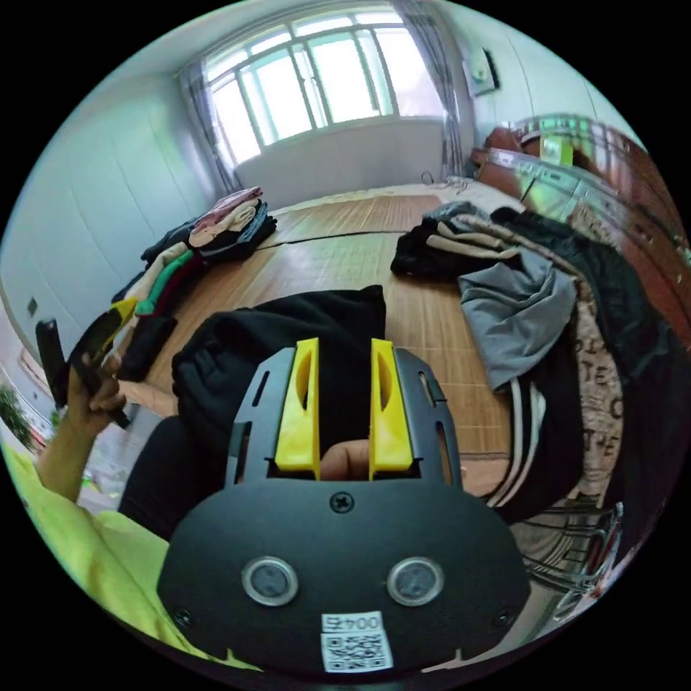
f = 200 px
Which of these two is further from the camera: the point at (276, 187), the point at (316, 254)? The point at (276, 187) is more distant.
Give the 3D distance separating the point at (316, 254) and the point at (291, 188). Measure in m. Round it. I'd say 1.94 metres.
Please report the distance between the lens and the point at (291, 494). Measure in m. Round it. 0.05 metres.
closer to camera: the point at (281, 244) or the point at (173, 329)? Pretty sure it's the point at (173, 329).
